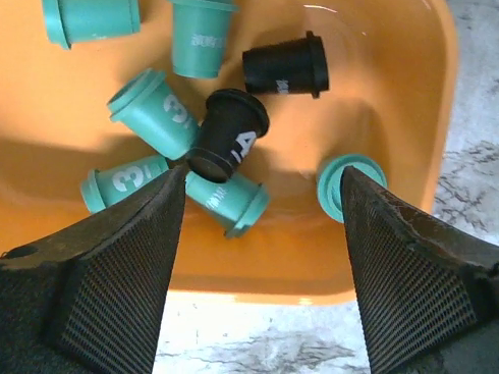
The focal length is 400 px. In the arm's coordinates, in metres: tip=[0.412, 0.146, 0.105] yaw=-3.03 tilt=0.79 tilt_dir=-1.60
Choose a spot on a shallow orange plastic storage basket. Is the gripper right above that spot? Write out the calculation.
Shallow orange plastic storage basket: pixel (429, 38)
Going straight down, the gripper lands at: (244, 159)
Error right in the picture ≈ 0.086 m
Error up in the picture ≈ 0.057 m
Picture right, in the arm's axes = (cos(yaw), sin(yaw)) = (cos(-3.03), sin(-3.03)) = (-0.994, -0.111)
Picture up, in the arm's axes = (-sin(yaw), cos(yaw)) = (0.111, -0.994)
Move = error right · picture right + error up · picture up = 0.086 · (-0.994, -0.111) + 0.057 · (0.111, -0.994) = (-0.079, -0.066) m
Goal = tip + move = (0.412, 0.146) + (-0.079, -0.066) = (0.333, 0.080) m
Length of the move = √((-0.079)² + (-0.066)²) = 0.103 m
Lined up (within 0.02 m)? 0.103 ≥ 0.02, so no
